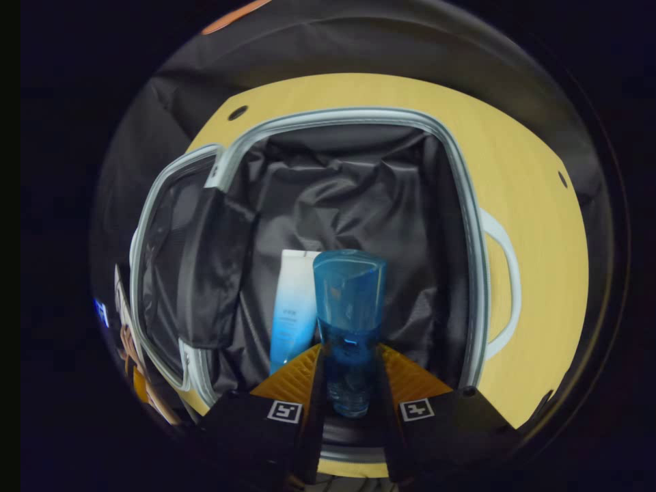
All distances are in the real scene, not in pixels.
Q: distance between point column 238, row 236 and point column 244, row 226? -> My estimate is 0.013 meters.
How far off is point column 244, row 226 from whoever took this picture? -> I'd say 0.214 meters.
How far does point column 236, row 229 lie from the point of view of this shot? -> About 0.206 meters.
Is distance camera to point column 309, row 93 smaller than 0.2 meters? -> nope
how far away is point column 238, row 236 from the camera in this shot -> 0.209 meters or so.
